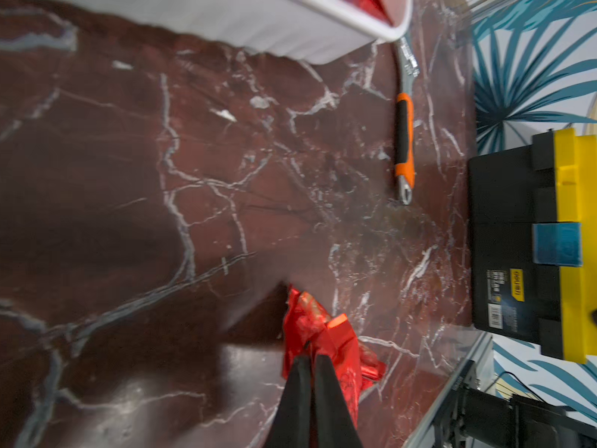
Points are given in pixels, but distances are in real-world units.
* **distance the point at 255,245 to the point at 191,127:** 69 mm.
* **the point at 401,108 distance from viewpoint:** 283 mm.
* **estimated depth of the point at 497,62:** 590 mm.
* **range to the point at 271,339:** 161 mm.
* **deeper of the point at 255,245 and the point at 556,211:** The point at 556,211.
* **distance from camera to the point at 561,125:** 510 mm.
